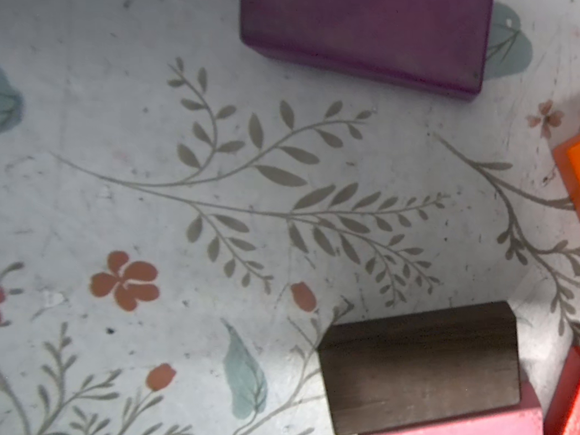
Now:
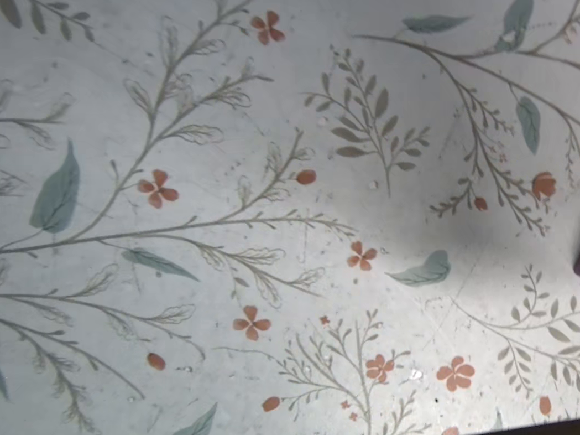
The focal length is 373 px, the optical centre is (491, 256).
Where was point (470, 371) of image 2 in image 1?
[148, 271]
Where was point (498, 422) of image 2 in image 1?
[235, 340]
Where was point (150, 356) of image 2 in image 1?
out of view
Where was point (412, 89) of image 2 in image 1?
out of view
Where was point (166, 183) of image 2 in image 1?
out of view
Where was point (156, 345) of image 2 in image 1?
out of view
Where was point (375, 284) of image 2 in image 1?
out of view
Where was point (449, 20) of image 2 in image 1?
out of view
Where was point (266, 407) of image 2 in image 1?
out of view
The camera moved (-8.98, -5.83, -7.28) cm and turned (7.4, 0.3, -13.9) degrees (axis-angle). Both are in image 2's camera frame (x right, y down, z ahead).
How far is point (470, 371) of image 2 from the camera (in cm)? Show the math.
Match in image 1: (148, 271)
Lens distortion: small, but non-square pixels can throw off triangulation
Depth by eye ~ 18.0 cm
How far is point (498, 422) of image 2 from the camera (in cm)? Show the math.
Match in image 1: (235, 340)
Lens distortion: small, but non-square pixels can throw off triangulation
Depth by eye ~ 18.6 cm
